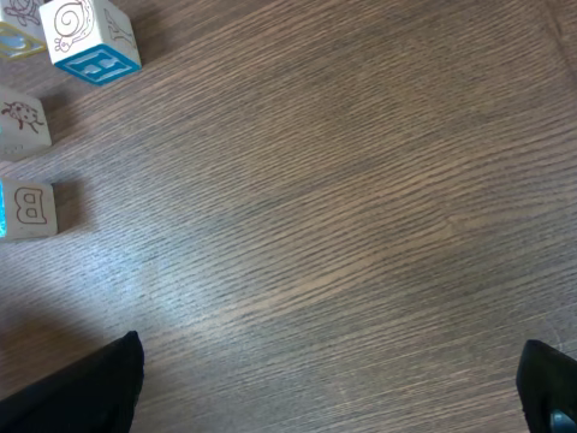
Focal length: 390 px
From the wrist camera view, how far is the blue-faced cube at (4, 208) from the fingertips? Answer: About 0.188m.
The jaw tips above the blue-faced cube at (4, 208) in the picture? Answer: No.
